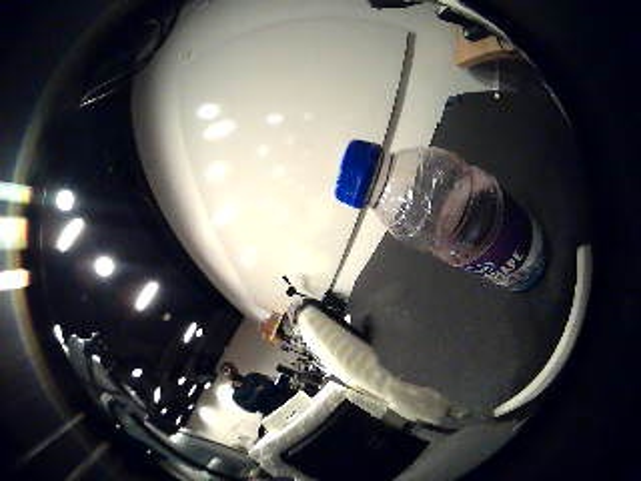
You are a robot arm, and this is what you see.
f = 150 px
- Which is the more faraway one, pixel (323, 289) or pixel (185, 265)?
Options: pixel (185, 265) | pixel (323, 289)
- pixel (185, 265)
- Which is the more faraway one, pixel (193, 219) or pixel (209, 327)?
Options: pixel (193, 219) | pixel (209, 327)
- pixel (209, 327)
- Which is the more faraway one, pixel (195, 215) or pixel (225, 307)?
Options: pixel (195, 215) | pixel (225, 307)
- pixel (225, 307)
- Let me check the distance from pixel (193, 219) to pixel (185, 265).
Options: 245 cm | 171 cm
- 245 cm
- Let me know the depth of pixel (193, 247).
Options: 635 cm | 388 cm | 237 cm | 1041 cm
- 237 cm
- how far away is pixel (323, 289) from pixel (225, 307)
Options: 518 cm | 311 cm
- 518 cm
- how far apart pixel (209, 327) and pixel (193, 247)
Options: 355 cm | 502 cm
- 355 cm
